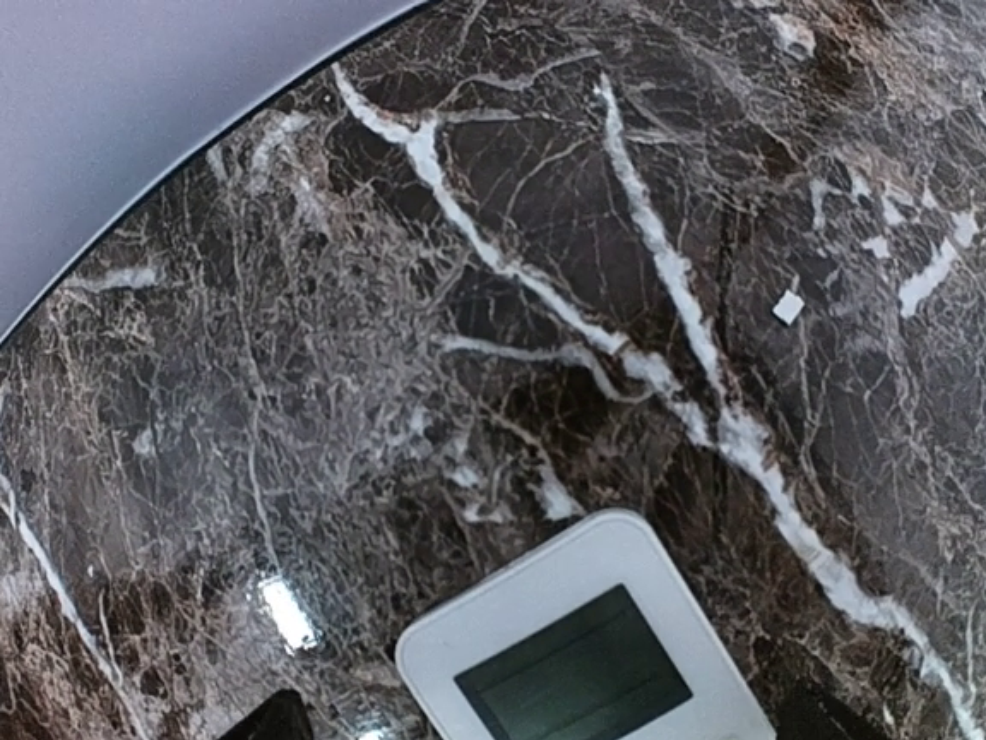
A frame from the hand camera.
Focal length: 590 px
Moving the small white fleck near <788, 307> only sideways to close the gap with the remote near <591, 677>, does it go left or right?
Left.

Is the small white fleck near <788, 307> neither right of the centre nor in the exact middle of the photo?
No.

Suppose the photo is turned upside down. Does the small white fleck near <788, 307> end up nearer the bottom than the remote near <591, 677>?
Yes.

